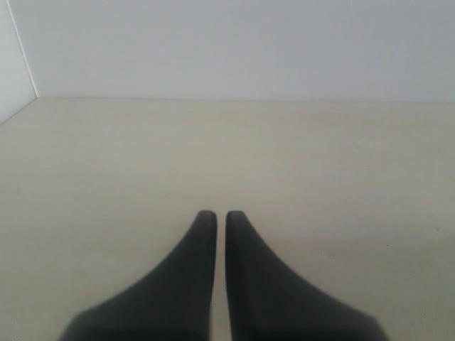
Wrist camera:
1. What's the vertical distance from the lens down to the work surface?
About 27.7 cm.
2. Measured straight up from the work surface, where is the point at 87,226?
About 0.0 cm.
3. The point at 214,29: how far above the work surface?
About 13.8 cm.
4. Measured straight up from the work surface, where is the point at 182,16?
About 16.0 cm.
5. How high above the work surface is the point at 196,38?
About 12.3 cm.
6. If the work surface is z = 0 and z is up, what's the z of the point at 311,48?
About 10.1 cm.
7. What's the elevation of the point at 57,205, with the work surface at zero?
About 0.0 cm.
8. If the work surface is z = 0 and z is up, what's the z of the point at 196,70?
About 6.3 cm.
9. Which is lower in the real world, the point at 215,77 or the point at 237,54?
The point at 215,77.
